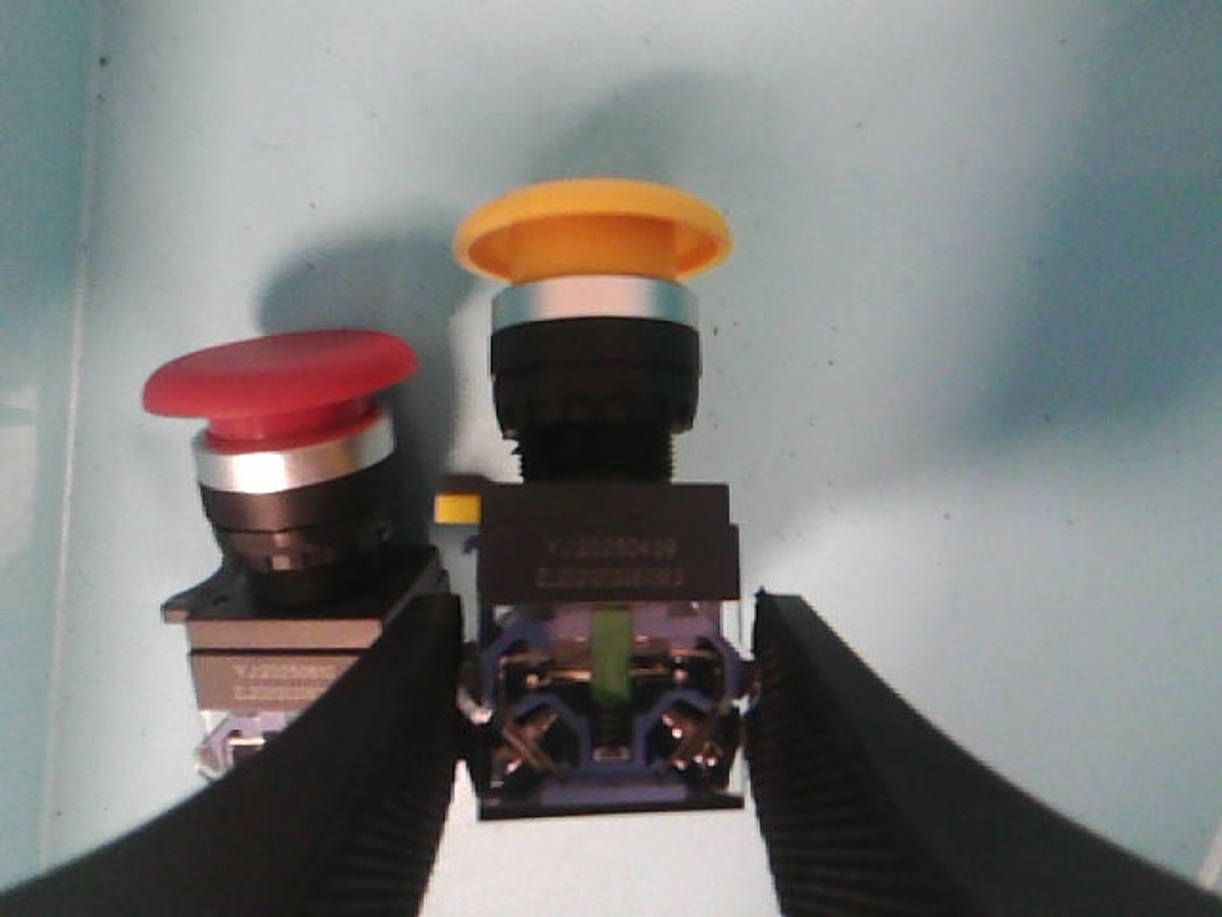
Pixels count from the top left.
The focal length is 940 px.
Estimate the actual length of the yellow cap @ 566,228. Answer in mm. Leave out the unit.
39
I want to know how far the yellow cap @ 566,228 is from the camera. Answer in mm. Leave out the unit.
127
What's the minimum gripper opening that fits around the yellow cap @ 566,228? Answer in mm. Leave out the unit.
13
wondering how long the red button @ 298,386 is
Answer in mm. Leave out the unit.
38
